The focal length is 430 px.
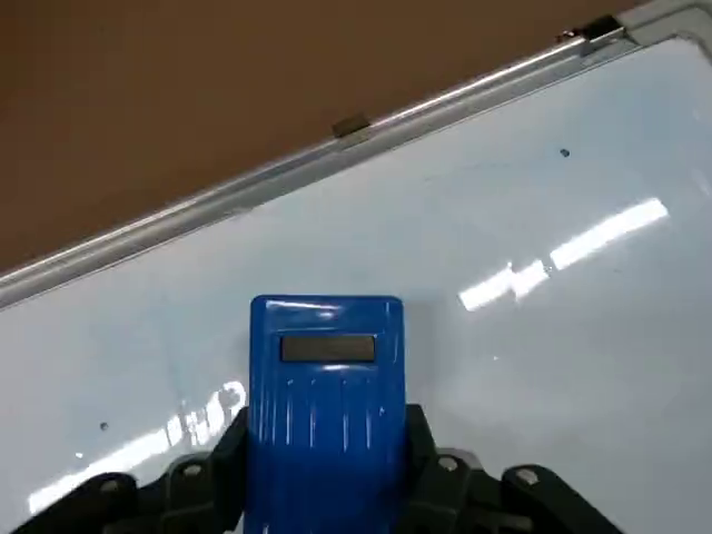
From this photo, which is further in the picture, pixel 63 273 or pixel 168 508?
pixel 63 273

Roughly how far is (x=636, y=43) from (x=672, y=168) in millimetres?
63

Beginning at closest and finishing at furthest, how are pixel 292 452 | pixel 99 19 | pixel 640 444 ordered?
1. pixel 292 452
2. pixel 640 444
3. pixel 99 19

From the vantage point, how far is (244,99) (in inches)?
8.69

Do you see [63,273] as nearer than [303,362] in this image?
No

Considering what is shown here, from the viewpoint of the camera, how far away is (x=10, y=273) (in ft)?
0.64

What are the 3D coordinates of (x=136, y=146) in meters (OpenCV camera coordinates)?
(-0.114, -0.063, 0.221)

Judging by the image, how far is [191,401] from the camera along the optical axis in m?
0.18

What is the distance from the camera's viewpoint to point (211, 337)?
7.16 inches

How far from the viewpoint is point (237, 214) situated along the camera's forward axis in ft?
0.64

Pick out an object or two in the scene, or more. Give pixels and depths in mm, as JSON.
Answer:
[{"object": "blue eraser", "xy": [328, 411], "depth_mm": 129}]

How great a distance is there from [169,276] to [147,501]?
0.11 m

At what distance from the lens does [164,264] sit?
0.19m

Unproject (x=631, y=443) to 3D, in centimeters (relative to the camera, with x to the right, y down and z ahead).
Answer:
(9.8, 6.2, 15.3)

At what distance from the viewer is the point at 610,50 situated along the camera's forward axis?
0.638 feet

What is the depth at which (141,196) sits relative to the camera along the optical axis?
0.692ft

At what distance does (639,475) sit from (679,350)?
4.8cm

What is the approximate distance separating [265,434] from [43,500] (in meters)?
0.12
